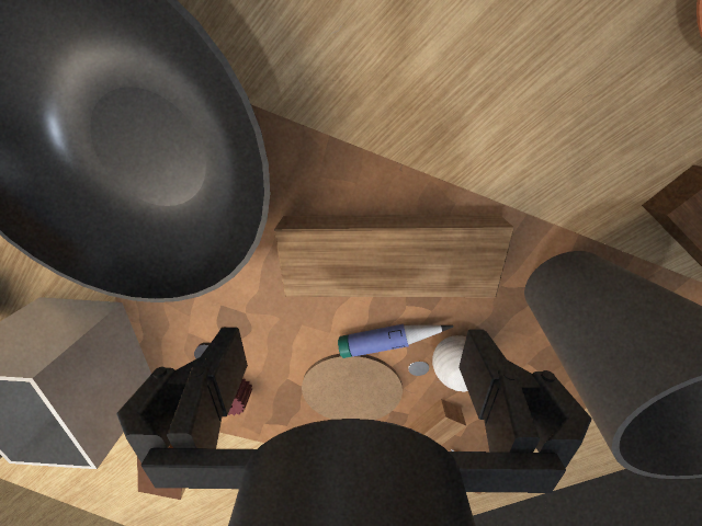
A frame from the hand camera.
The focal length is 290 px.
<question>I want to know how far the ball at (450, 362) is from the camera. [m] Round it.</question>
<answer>0.22</answer>
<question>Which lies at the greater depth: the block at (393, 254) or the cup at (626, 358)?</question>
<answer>block</answer>
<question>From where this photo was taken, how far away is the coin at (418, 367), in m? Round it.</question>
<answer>0.27</answer>
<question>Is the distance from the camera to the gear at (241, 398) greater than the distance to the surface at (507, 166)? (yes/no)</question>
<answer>yes</answer>
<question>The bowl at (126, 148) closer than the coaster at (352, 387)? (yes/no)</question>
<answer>yes</answer>
